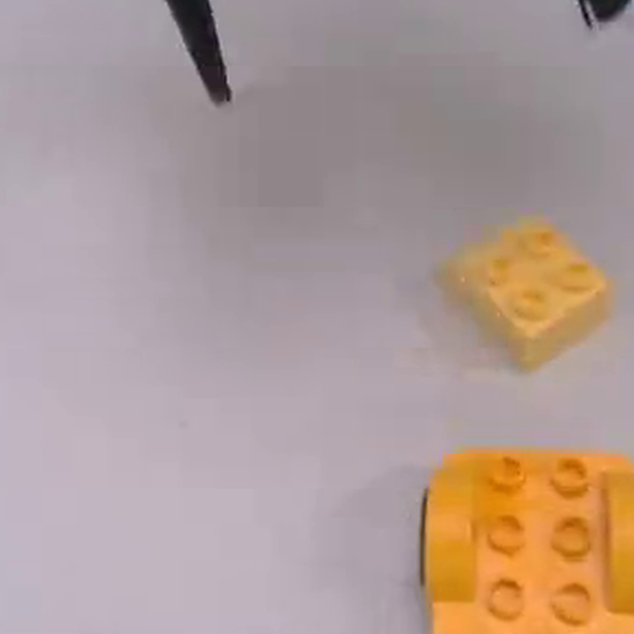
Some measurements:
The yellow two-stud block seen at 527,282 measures 37 millimeters across.
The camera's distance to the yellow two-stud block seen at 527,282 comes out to 264 millimeters.
